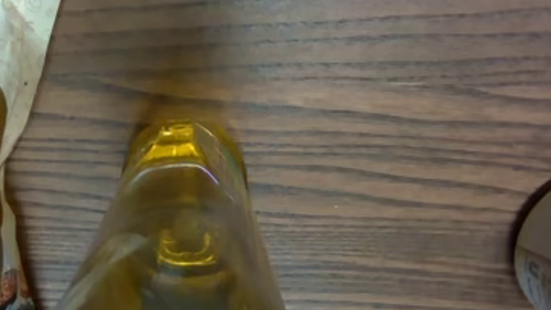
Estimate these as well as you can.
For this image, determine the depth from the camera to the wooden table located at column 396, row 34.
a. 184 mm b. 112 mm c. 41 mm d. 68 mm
a.
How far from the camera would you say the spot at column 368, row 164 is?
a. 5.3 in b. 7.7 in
b.
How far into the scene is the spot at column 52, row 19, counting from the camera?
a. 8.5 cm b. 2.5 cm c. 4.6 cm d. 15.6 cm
d.
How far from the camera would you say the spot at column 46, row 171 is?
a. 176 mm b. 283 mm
a.
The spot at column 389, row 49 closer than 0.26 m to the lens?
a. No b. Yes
b.
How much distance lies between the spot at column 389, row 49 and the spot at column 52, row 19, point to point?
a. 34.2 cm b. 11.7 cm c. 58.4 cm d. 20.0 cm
b.
